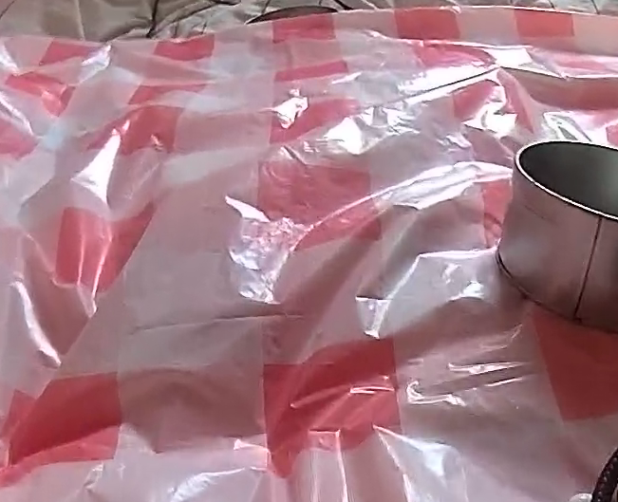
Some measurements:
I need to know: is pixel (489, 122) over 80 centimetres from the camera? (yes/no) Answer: no
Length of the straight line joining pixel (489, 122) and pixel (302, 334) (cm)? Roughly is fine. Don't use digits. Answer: twenty centimetres
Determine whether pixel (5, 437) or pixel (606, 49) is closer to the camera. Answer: pixel (5, 437)
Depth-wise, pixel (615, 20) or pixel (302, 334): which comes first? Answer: pixel (302, 334)
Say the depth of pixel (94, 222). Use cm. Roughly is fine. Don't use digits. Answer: twenty-nine centimetres
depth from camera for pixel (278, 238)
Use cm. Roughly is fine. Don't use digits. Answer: twenty-six centimetres
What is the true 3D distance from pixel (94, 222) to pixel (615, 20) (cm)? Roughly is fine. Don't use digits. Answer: fifty-one centimetres
